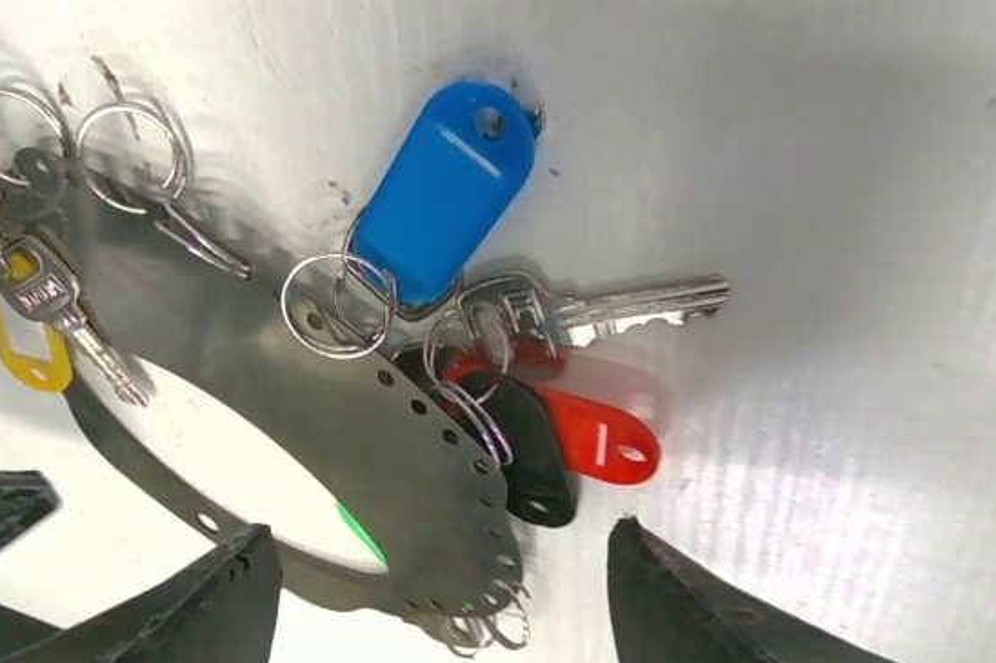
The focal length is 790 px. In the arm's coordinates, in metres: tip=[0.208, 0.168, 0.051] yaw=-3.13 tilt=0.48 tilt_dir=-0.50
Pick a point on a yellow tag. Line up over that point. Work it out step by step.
Yellow tag: at (42, 373)
Going straight down, the gripper lands at: (494, 455)
Offset right in the picture: about -0.143 m
Offset up in the picture: about -0.017 m (as if seen from straight overhead; perspective puts the point's pixel above the landing spot)
Picture right, in the arm's axes = (cos(yaw), sin(yaw)) = (cos(-3.13), sin(-3.13)) = (-1.000, -0.012)
Picture up, in the arm's axes = (-sin(yaw), cos(yaw)) = (0.012, -1.000)
Move = offset right * picture right + offset up * picture up = -0.143 * (-1.000, -0.012) + (-0.017) * (0.012, -1.000) = (0.143, 0.019) m
New position = tip + move = (0.208, 0.168) + (0.143, 0.019) = (0.351, 0.187) m
Distance to move = sqrt(0.143^2 + 0.019^2) = 0.144 m
Lined up to begin with (within 0.02 m)? 0.144 >= 0.02, so no
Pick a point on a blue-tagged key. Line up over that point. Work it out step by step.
Blue-tagged key: at (460, 168)
Going straight down, the gripper lands at: (494, 455)
Offset right in the picture: about -0.007 m
Offset up in the picture: about 0.061 m
Picture right, in the arm's axes = (cos(yaw), sin(yaw)) = (cos(-3.13), sin(-3.13)) = (-1.000, -0.012)
Picture up, in the arm's axes = (-sin(yaw), cos(yaw)) = (0.012, -1.000)
Move = offset right * picture right + offset up * picture up = -0.007 * (-1.000, -0.012) + 0.061 * (0.012, -1.000) = (0.008, -0.061) m
New position = tip + move = (0.208, 0.168) + (0.008, -0.061) = (0.216, 0.107) m
Distance to move = sqrt(0.008^2 + (-0.061)^2) = 0.062 m
Lined up to begin with (within 0.02 m)? 0.062 >= 0.02, so no
